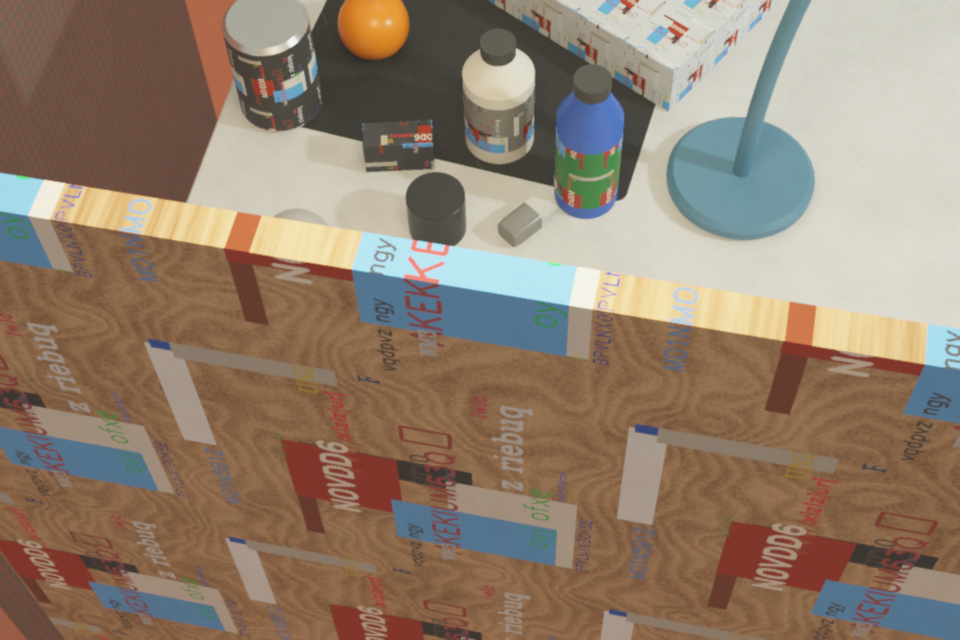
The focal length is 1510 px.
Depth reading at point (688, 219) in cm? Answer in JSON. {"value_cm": 129}
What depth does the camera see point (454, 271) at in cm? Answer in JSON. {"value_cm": 65}
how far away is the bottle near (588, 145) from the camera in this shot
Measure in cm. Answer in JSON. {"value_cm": 121}
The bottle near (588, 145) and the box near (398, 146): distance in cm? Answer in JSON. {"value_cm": 18}
